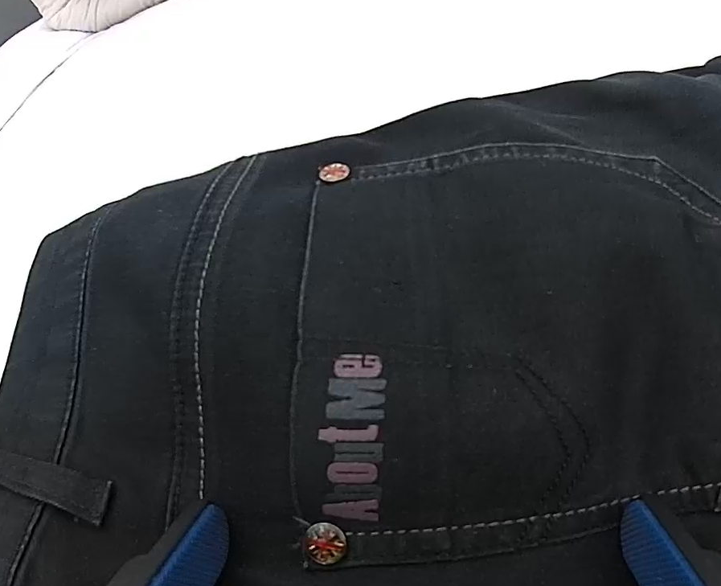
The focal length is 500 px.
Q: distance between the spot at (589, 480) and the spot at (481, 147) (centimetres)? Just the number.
10.1
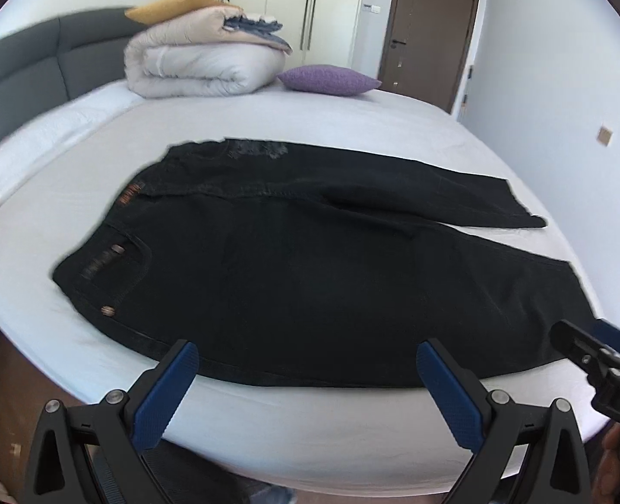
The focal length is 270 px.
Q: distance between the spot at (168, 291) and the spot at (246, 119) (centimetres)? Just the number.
56.9
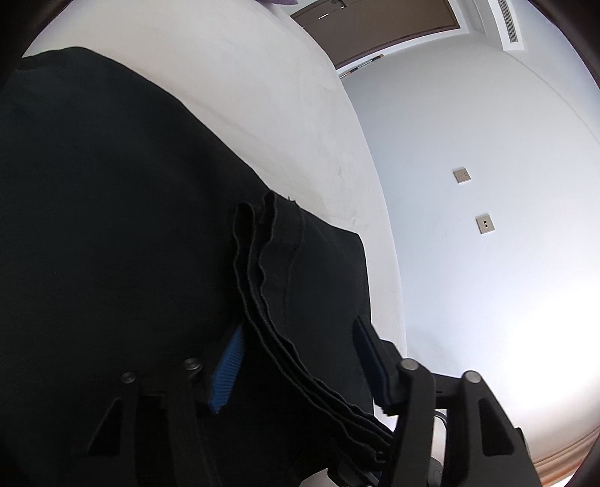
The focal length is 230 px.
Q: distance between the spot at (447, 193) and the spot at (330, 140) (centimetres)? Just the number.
116.4
